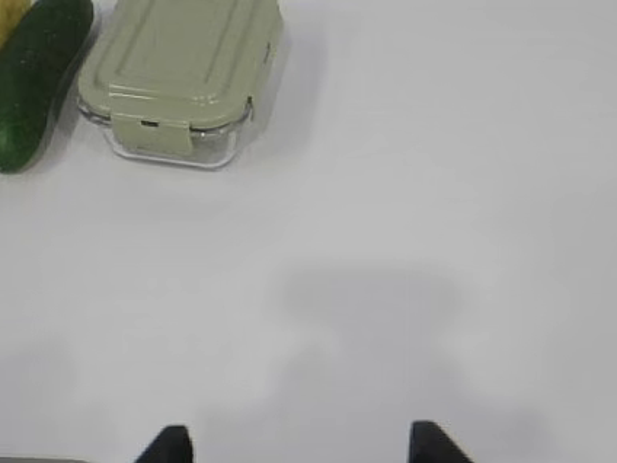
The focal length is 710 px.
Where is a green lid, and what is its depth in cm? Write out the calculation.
Location: (175, 66)
Opposite edges: (80, 77), (265, 77)
Size in the image = 265 - 80 = 185 px
Physical size: about 10.7 cm
Depth = focal length * physical size / size in the image = 710 * 10.7 / 185 = 41.1 cm
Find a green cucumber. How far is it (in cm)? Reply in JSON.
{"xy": [16, 101], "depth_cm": 42.9}
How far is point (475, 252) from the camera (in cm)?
42.3
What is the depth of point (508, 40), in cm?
52.7
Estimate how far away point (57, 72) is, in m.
0.461
